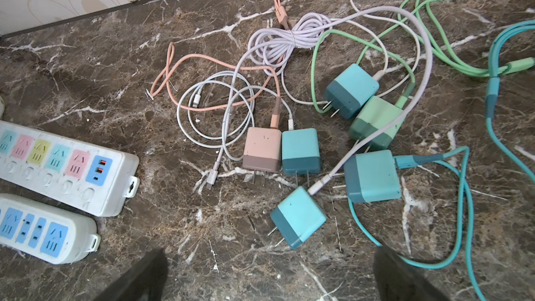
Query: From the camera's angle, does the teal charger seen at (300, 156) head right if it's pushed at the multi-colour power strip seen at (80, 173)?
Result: No
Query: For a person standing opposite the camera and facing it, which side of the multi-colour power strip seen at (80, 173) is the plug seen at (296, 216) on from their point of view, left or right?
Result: Left
